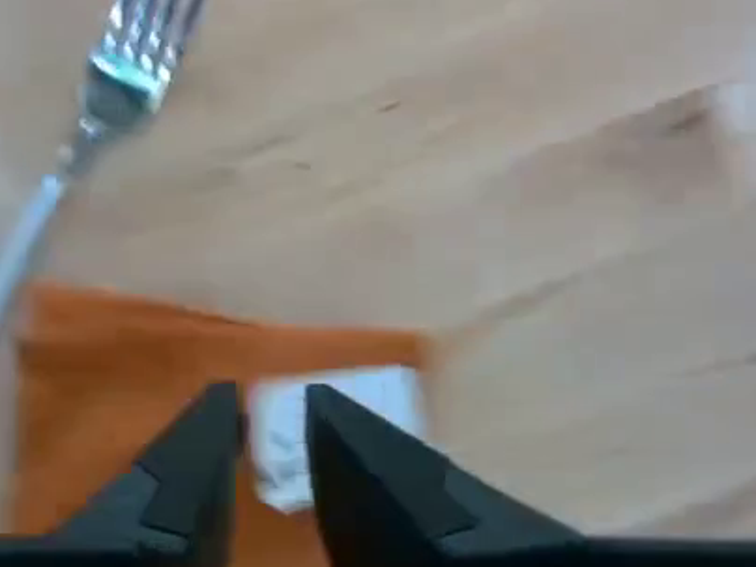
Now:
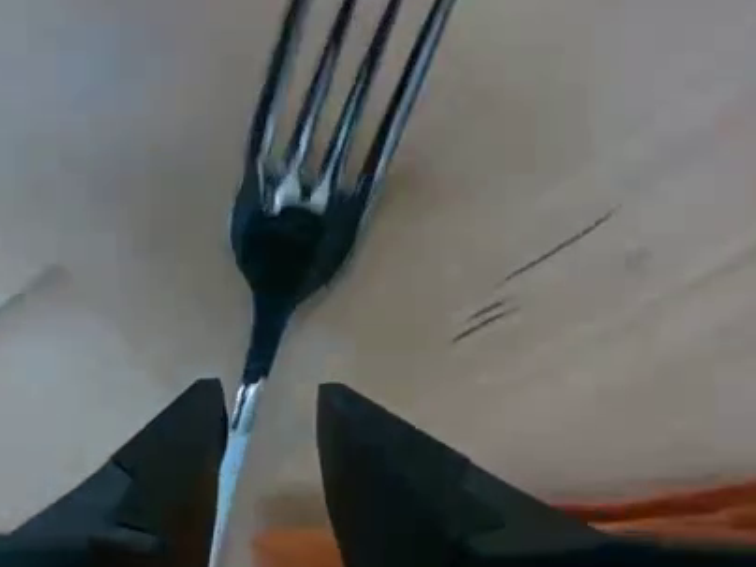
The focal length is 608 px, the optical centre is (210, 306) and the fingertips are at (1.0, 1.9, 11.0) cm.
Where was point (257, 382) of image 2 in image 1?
[68, 180]
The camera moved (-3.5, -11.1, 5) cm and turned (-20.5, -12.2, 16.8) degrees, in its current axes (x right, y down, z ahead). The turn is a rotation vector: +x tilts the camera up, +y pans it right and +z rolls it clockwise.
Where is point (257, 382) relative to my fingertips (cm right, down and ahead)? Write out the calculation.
In image 1: (68, 180)
Lens distortion: small
With the camera's turn undone = (68, 180) rotated by (20.5, 12.2, -16.8) degrees = (122, -29)
Disparity in y = -29 - 382 = -411 px
Pixels from centre = -29 - 306 = -335 px
Depth = (focal length * move down - pixels from centre * move ahead) / disparity = (608 * (-11.1) - (-335) * 5) / (-411) = (-6748.8 - (-1675)) / (-411) = -5073.8 / (-411) = 12.3 cm
Right of the camera = (x - centre x) * depth / focal length = (257 - 210) * 12.3 / 608 = 1.0 cm
Down from the camera = (y - centre y) * depth / focal length = (382 - 306) * 12.3 / 608 = 1.5 cm
Offset = (right, down, depth) - fingertips = (1.0, 1.5, 12.3) - (1.0, 1.9, 11.0) = (0.0, -0.4, 1.3) cm
Between the fingers? maybe
